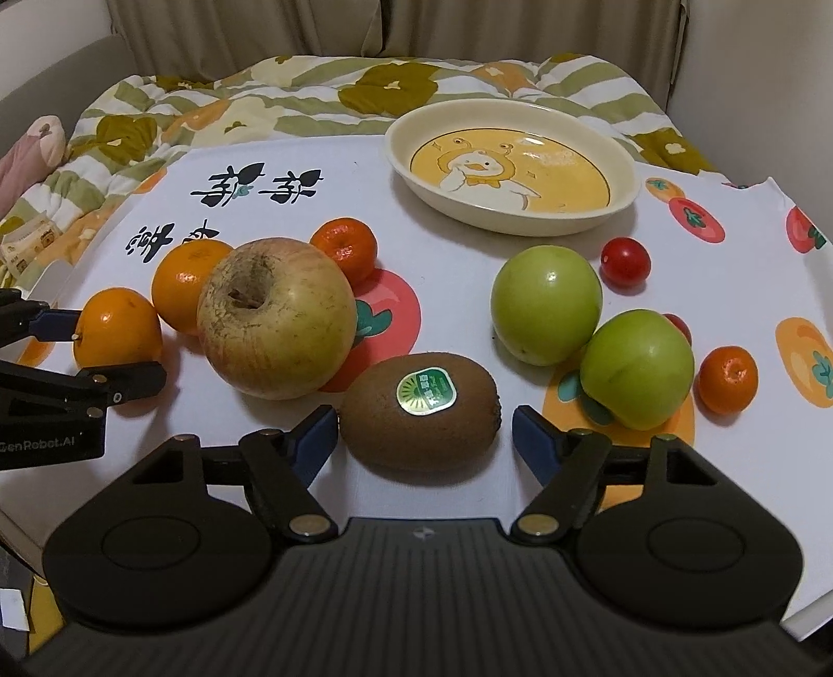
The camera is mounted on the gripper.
- To group a napkin with the cherry tomato near column 625, row 262, which side of the photo, left or right, should it be placed on? Format: JSON
- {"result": "right"}
- Which direction, as seen by the camera, would carry the cherry tomato near column 625, row 262 away from the brown kiwi rather than toward it: left or right? Format: JSON
- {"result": "right"}
